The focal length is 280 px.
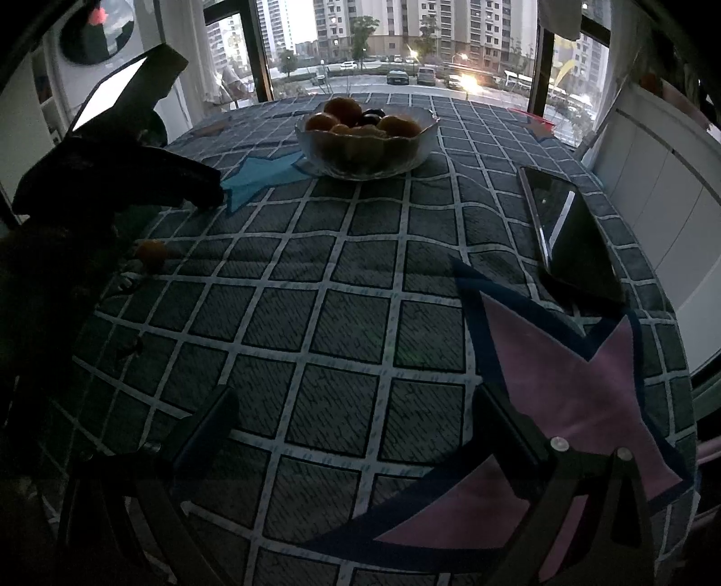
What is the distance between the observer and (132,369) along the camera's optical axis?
0.416ft

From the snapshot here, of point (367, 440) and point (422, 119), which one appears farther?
point (422, 119)

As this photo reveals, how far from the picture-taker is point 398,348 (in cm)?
12.6

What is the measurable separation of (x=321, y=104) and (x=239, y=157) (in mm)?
126

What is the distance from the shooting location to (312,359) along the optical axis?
0.126 meters

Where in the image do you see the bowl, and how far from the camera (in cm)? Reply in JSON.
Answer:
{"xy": [361, 158], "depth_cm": 18.6}

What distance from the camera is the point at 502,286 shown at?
0.137 metres

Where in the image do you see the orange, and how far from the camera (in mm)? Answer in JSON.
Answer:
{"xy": [151, 253], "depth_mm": 166}

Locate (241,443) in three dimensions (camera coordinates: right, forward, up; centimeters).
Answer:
(-4.9, 10.4, -6.0)

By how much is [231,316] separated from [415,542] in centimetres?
14.3

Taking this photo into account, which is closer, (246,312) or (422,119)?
(246,312)

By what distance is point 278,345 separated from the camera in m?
0.132

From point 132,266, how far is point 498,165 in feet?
1.183

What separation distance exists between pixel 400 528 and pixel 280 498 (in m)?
0.049

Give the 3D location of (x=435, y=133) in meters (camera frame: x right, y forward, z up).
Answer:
(0.067, 0.189, 0.144)

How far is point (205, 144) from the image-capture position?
34.8cm

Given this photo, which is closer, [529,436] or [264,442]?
[529,436]

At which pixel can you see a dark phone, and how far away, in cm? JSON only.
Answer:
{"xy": [568, 235], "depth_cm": 15.4}

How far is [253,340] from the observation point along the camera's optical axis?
134mm

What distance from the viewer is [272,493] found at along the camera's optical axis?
0.091 meters
